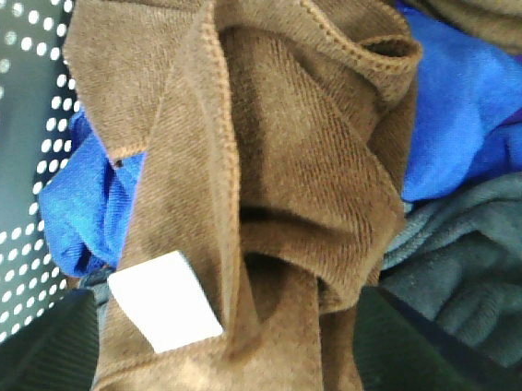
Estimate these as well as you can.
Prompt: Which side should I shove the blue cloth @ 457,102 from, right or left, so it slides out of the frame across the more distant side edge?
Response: right

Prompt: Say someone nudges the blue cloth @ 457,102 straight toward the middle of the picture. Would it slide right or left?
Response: left

